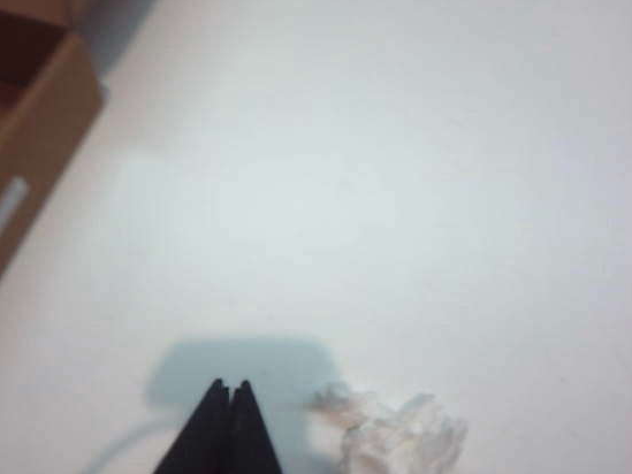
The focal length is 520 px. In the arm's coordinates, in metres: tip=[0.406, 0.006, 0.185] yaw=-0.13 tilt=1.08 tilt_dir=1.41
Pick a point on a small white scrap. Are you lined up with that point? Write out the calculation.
Small white scrap: pixel (415, 441)
Spot straight below the gripper: (242, 463)
Offset right in the image ≈ 0.078 m
Offset up in the image ≈ 0.011 m
Image right, in the arm's axes = (cos(yaw), sin(yaw)) = (cos(-0.13), sin(-0.13)) = (0.992, -0.130)
Image up, in the arm's axes = (-sin(yaw), cos(yaw)) = (0.130, 0.992)
Move = offset right × image right + offset up × image up = 0.078 × (0.992, -0.130) + 0.011 × (0.130, 0.992) = (0.079, 0.001) m
Goal = tip + move = (0.406, 0.006) + (0.079, 0.001) = (0.485, 0.007) m
Length of the move = √(0.079² + 0.001²) = 0.079 m
Lined up (within 0.02 m)? 0.079 ≥ 0.02, so no
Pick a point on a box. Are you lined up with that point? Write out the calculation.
Box: pixel (5, 99)
Spot straight below the gripper: (242, 463)
Offset right in the image ≈ -0.154 m
Offset up in the image ≈ 0.191 m
Image right, in the arm's axes = (cos(yaw), sin(yaw)) = (cos(-0.13), sin(-0.13)) = (0.992, -0.130)
Image up, in the arm's axes = (-sin(yaw), cos(yaw)) = (0.130, 0.992)
Move = offset right × image right + offset up × image up = -0.154 × (0.992, -0.130) + 0.191 × (0.130, 0.992) = (-0.128, 0.209) m
Goal = tip + move = (0.406, 0.006) + (-0.128, 0.209) = (0.278, 0.215) m
Length of the move = √((-0.128)² + 0.209²) = 0.245 m
Lined up (within 0.02 m)? 0.245 ≥ 0.02, so no
